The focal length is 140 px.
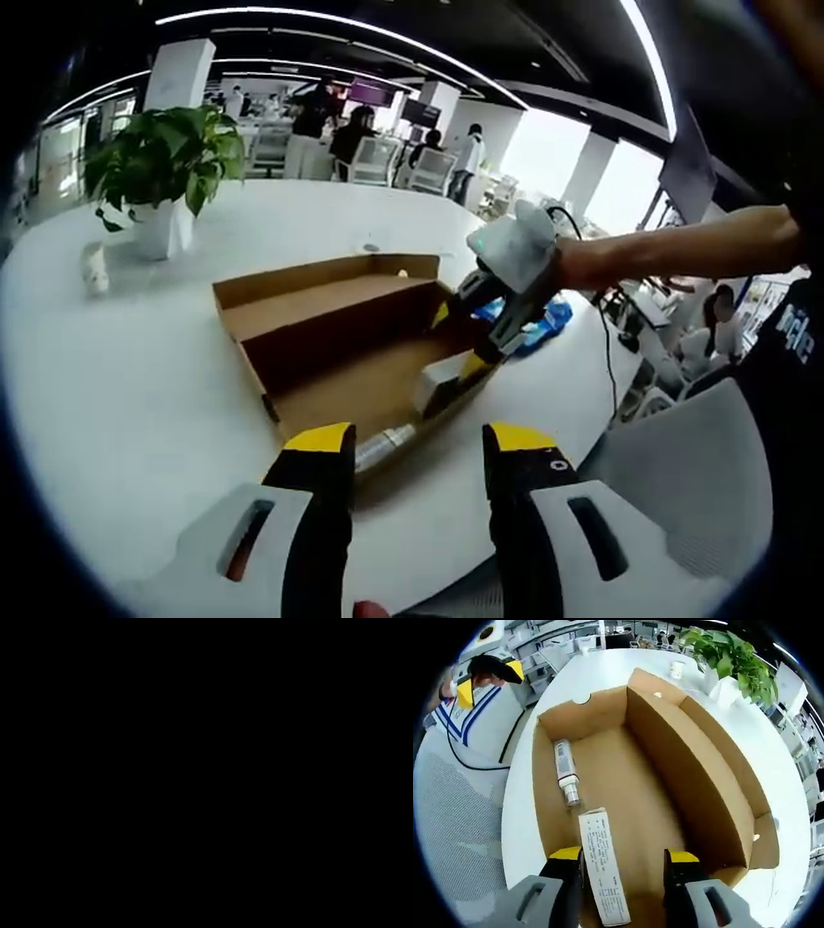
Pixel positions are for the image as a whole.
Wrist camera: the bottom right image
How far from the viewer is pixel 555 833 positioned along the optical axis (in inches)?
4.50

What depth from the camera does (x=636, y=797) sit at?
193 mm

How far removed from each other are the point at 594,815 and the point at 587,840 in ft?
0.072

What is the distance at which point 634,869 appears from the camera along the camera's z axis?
151mm

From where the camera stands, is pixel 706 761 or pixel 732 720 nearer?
pixel 706 761

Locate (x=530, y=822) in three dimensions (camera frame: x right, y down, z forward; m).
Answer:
(-0.152, 0.059, 0.178)

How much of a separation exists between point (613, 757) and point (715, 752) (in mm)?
184

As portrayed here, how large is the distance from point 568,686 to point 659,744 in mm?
431

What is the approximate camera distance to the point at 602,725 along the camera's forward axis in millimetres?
230

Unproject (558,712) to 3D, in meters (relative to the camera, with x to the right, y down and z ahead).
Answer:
(-0.100, -0.113, 0.167)

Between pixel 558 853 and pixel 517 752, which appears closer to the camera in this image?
pixel 558 853

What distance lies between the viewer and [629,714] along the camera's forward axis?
8.55 inches

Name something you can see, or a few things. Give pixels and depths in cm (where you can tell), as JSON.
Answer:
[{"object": "small tube", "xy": [566, 772], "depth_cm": 17.9}, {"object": "grey mesh chair", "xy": [458, 832]}, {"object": "white printed carton", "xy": [604, 872], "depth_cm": 8.8}]

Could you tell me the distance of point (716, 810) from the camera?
10.9 centimetres

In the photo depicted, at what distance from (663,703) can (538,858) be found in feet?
1.070

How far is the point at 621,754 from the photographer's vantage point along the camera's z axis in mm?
223

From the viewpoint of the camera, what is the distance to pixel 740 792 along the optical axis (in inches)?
6.49

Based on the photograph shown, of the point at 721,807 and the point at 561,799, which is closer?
the point at 721,807
